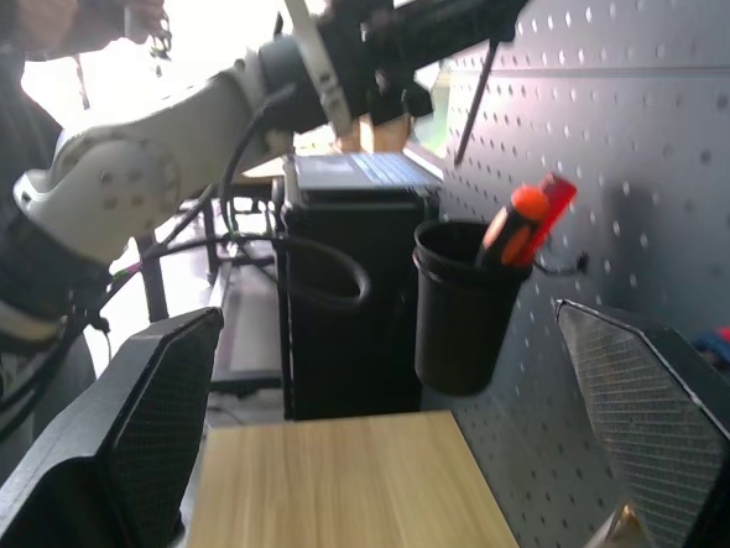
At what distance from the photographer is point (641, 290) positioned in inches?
10.76

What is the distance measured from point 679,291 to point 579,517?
0.182m

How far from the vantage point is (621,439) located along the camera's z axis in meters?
0.084

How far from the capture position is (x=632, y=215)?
0.912 feet

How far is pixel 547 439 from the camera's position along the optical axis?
37.4 cm

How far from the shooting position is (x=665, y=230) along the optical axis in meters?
0.255

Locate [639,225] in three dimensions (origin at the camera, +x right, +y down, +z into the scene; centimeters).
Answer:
(15.2, -2.7, 27.4)

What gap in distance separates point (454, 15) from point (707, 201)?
0.144 m

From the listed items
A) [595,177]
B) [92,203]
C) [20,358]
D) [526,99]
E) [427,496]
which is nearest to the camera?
[92,203]

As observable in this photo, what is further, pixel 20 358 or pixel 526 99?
pixel 526 99

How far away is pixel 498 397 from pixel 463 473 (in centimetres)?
10.3

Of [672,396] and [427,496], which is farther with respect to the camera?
[427,496]

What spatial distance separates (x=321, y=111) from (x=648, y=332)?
0.179 metres

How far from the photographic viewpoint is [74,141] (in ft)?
0.665

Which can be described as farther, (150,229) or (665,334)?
(150,229)

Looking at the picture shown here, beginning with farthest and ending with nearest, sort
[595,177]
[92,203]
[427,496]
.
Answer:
[427,496], [595,177], [92,203]

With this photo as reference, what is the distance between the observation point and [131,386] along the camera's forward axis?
0.068 m

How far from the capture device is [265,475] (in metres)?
0.491

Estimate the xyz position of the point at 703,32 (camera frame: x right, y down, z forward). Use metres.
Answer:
(0.156, -0.111, 0.229)

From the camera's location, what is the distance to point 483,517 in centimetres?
45.3

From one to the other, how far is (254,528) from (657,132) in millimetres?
430

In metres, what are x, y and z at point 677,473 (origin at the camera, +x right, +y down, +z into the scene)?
(0.045, 0.029, 0.071)

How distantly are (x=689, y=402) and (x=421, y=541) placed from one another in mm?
419
